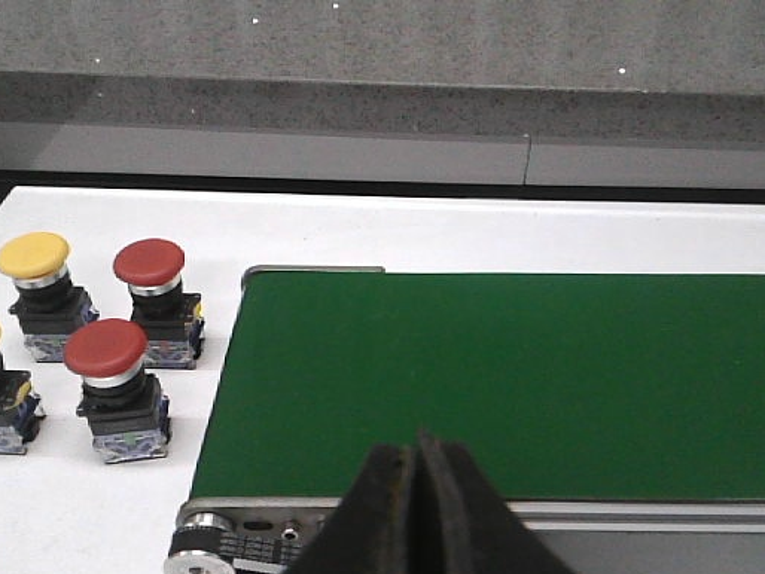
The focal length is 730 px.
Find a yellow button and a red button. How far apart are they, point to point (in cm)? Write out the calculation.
Yellow button: pixel (31, 256), depth ≈ 40.5 cm
Red button: pixel (148, 263), depth ≈ 40.2 cm
Difference in the image plane ≈ 6.4 cm
Depth difference = 40.5 − 40.2 = 0.3 cm
Distance = √(difference in the image plane² + depth difference²) = √(6.4² + 0.3²) = 6.4 cm
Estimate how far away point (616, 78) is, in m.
0.54
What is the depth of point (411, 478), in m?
0.11
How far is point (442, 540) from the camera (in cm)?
9.2
